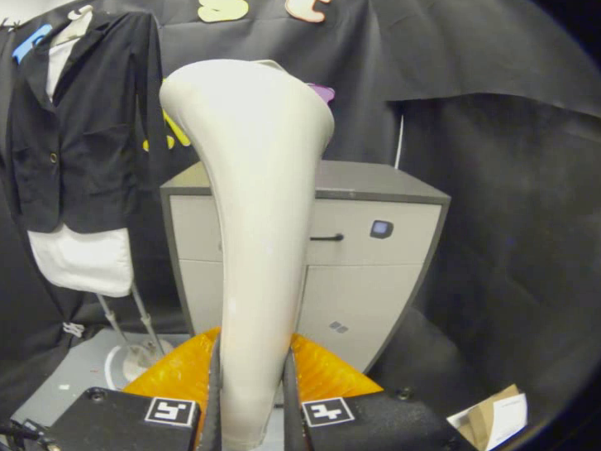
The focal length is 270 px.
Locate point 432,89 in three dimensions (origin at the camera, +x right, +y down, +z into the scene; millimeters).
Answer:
(404, -438, 599)

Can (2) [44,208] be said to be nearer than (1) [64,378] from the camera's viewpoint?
Yes

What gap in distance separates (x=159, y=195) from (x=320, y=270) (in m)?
0.383

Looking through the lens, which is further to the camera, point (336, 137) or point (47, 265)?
point (336, 137)

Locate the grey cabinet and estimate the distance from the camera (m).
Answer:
(373, 255), 0.500 m

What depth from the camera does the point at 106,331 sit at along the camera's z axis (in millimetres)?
1017

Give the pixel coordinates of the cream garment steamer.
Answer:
(254, 212)

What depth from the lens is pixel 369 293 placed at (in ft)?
1.793

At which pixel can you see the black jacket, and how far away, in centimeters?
(79,130), 37.4 centimeters

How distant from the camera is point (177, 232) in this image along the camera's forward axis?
448mm

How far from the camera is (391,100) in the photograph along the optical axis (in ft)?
2.678

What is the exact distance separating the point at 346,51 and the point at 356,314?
101.1 centimetres

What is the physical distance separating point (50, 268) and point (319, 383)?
0.724m

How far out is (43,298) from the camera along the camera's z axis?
0.832 m

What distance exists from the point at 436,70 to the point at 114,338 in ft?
5.945

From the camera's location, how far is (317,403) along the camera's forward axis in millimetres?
67

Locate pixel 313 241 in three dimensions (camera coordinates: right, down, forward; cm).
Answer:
(2.4, 3.2, 47.8)

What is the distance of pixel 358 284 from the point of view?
53.2 centimetres

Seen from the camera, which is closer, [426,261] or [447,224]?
[426,261]

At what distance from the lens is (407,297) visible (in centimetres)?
56.0
